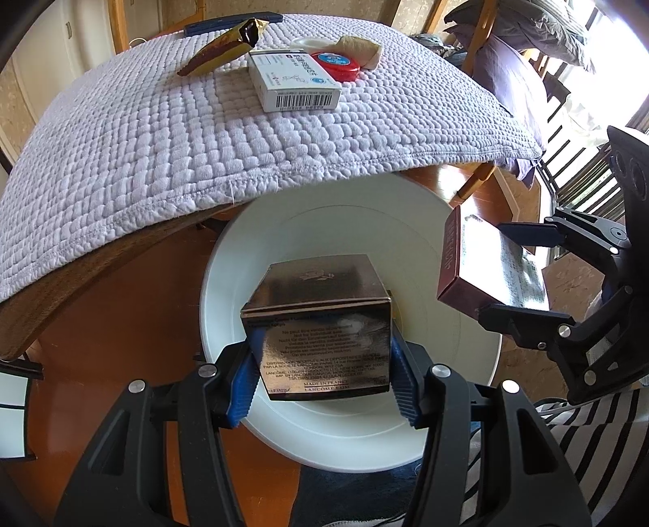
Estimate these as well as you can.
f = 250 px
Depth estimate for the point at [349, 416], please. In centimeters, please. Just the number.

25

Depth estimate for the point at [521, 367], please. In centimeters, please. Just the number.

60

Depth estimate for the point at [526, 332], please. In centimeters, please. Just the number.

9

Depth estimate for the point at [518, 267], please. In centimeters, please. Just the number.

13

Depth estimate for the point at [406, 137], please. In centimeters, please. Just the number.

15

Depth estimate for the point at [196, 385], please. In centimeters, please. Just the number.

7

